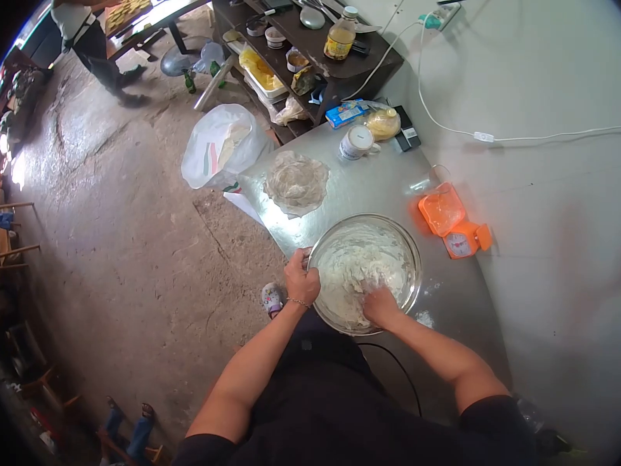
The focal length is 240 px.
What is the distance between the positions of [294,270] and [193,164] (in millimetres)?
622

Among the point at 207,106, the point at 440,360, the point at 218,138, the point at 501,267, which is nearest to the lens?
the point at 440,360

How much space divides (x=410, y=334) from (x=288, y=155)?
0.60 meters

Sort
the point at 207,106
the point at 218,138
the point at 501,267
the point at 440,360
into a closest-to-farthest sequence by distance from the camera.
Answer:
the point at 440,360 < the point at 501,267 < the point at 218,138 < the point at 207,106

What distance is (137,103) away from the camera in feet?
4.38

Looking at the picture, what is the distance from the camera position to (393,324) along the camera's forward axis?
0.52 m

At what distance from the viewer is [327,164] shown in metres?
0.72

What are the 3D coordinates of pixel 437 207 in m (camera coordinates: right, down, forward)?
(0.456, -0.092, 0.770)

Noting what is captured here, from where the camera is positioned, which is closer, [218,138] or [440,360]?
[440,360]

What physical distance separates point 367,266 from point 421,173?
1.363 ft

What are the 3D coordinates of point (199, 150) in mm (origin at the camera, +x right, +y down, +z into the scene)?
(-437, -321, 822)

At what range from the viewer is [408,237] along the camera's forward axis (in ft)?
1.96

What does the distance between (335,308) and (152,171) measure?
4.928 ft

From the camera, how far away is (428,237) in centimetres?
77.6

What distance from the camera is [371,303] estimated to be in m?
0.58

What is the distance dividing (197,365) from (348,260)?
1.39m

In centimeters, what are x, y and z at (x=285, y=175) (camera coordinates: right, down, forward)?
(-7.5, -17.1, 69.3)

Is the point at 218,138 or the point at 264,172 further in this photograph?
the point at 218,138

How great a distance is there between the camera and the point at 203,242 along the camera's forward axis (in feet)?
4.56

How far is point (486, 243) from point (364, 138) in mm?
521

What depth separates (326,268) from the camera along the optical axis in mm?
708

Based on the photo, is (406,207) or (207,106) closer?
(406,207)

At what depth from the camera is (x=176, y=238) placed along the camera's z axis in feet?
4.52
